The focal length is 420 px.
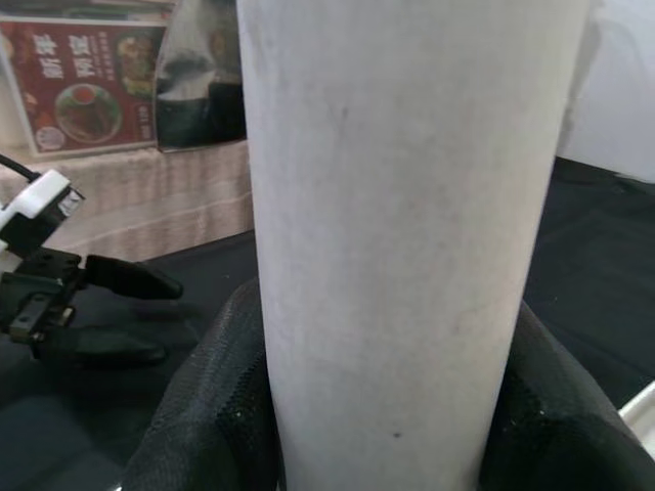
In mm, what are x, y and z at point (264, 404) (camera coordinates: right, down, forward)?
(-9, 24, 61)

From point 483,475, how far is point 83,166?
62.5 centimetres

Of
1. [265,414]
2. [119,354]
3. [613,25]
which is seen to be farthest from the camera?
[613,25]

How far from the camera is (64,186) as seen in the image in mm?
250

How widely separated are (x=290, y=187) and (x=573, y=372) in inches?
1.95

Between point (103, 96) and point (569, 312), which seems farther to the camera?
point (103, 96)

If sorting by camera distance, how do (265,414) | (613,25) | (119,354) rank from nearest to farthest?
(265,414), (119,354), (613,25)

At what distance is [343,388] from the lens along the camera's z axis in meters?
0.054

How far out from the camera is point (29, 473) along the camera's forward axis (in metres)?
0.199

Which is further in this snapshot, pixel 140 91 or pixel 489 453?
pixel 140 91

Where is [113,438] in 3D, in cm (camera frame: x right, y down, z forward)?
(-11.1, 10.3, 21.4)

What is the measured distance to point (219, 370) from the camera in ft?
0.200

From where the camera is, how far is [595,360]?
0.907 ft

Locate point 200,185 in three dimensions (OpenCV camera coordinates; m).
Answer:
(-0.210, -0.088, 0.680)

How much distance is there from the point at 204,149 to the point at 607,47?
58.2cm

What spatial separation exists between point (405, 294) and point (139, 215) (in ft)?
2.157

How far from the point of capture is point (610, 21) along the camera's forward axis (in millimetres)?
530

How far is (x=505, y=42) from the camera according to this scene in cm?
4.5

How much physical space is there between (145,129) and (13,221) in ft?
1.354

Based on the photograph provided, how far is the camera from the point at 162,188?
64.0cm

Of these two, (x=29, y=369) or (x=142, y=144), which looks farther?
(x=142, y=144)

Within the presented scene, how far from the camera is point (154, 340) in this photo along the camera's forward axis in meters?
0.263
